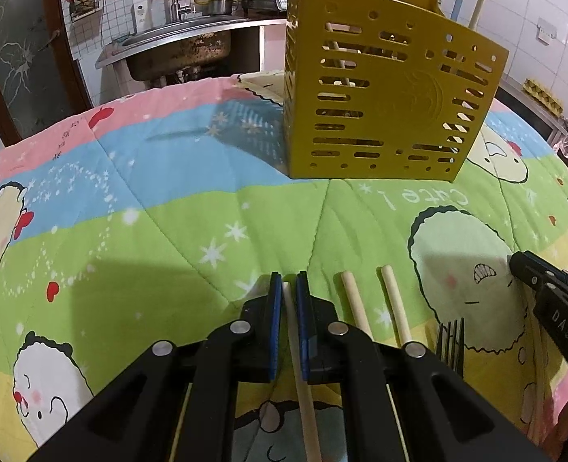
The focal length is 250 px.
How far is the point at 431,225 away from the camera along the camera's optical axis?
0.15m

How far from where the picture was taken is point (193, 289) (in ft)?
0.41

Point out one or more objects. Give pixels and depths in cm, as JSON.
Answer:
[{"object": "quilt-covered bench", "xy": [175, 227], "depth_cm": 14.5}, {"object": "slotted yellow plastic utensil holder", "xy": [382, 97], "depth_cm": 12.7}]

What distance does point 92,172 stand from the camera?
0.17 m

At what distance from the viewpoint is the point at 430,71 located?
4.29 inches

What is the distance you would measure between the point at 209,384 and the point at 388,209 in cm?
14.7

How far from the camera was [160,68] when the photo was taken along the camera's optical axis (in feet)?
2.35

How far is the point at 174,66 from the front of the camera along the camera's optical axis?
0.74 metres

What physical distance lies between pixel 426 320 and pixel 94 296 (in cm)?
19.1

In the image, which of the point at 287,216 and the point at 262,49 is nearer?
the point at 287,216

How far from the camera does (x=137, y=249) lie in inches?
5.33

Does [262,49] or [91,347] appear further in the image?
[262,49]

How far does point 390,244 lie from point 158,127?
22.1cm

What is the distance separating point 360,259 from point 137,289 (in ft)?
0.42

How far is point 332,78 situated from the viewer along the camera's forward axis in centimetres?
12.1

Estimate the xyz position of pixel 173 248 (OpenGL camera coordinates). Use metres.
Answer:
(-0.065, -0.011, -0.138)

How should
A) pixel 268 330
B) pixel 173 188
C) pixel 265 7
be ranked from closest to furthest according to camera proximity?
1. pixel 268 330
2. pixel 173 188
3. pixel 265 7

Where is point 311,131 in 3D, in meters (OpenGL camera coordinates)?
(0.017, 0.062, -0.148)
